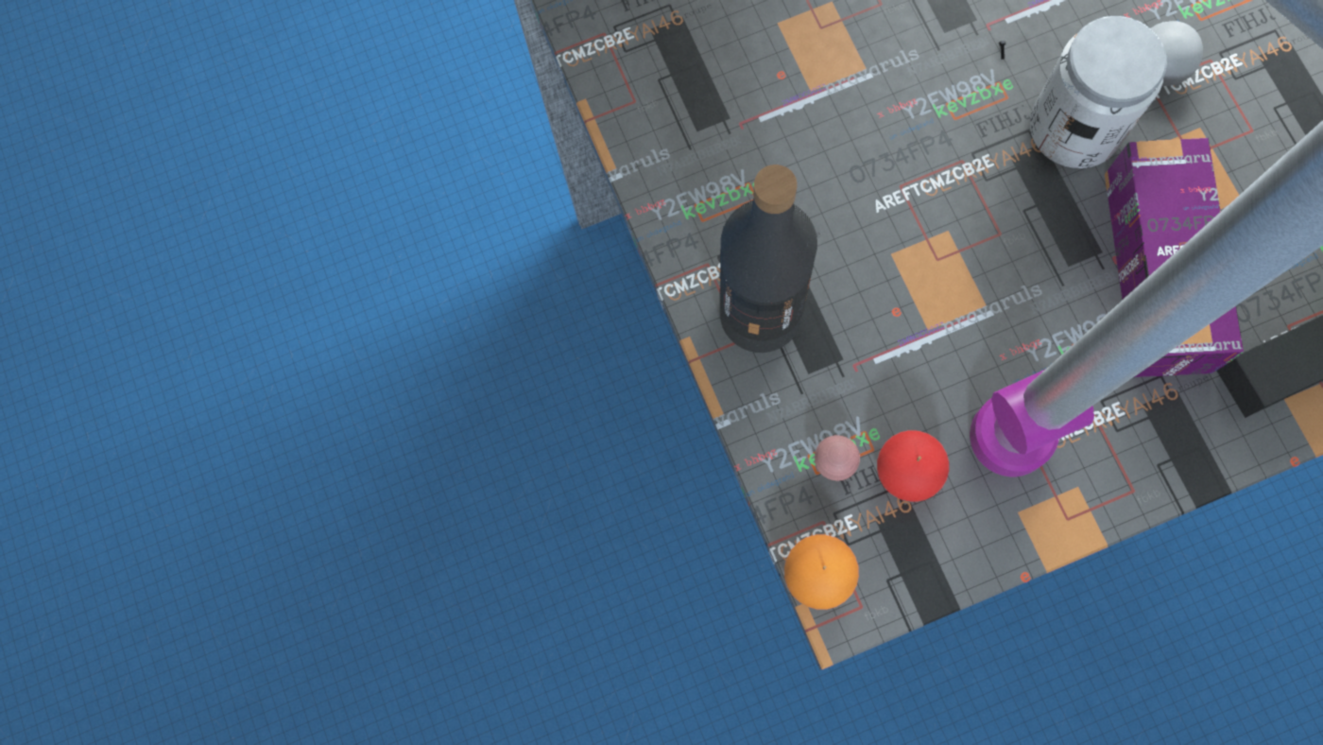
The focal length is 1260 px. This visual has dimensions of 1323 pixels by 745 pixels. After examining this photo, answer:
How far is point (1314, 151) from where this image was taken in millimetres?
517

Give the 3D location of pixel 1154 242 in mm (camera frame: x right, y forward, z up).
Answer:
(428, 1091, 113)

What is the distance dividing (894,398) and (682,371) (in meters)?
0.782

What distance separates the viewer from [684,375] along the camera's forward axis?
189.9cm

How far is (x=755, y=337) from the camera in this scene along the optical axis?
1.111 meters

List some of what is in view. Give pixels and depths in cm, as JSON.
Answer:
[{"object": "ball", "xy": [836, 458], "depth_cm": 108.9}, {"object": "jar", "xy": [1098, 91], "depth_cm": 106.0}]

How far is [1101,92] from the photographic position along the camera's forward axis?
3.478ft

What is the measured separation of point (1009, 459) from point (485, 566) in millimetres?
960

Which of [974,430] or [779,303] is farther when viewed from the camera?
[974,430]

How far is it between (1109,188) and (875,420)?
1.025ft

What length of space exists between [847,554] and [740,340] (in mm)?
216

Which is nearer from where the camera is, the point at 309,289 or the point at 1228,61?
the point at 1228,61

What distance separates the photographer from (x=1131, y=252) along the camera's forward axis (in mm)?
1122

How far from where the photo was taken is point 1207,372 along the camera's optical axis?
1127mm

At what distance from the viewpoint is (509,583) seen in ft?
6.007

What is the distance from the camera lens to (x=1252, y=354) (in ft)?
3.580

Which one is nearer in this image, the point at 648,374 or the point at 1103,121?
the point at 1103,121

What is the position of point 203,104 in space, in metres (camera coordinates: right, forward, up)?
(-0.745, 2.048, 0.436)
